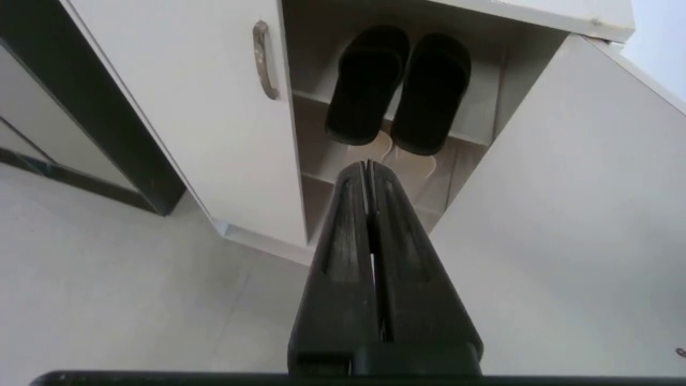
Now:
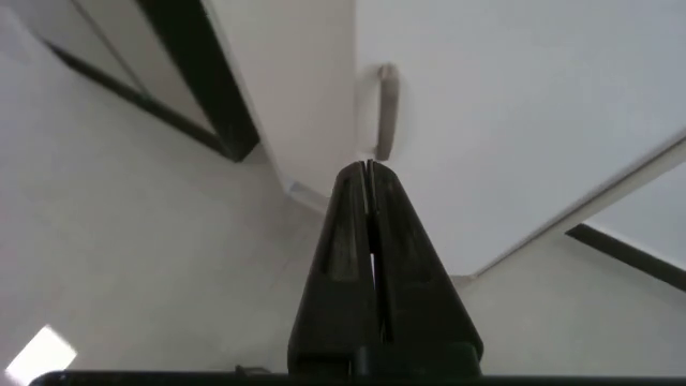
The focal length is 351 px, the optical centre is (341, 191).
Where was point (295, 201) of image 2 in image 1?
[231, 241]
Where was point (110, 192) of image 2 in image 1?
[23, 274]
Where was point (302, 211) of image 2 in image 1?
[241, 250]
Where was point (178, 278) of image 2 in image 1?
[121, 347]
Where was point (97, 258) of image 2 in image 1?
[17, 351]
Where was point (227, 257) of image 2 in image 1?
[172, 313]
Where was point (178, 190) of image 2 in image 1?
[105, 255]
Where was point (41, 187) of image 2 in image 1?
out of view
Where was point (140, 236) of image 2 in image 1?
[69, 313]
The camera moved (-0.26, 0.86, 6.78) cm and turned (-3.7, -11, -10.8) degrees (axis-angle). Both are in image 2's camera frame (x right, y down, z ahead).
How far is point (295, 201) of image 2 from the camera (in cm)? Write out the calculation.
Match in image 1: (231, 241)
Lens distortion: small
Corrected for the turn = (231, 241) rotated by (3.7, 11, 10.8) degrees = (297, 202)
Disparity in x = 297 - 295 = 2 px, too small to triangulate
Estimated depth ≈ 97.5 cm
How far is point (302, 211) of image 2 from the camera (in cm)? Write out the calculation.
Match in image 1: (241, 250)
Lens distortion: small
Corrected for the turn = (241, 250) rotated by (3.7, 11, 10.8) degrees = (304, 213)
Disparity in x = 304 - 302 = 2 px, too small to triangulate
Estimated depth ≈ 96.2 cm
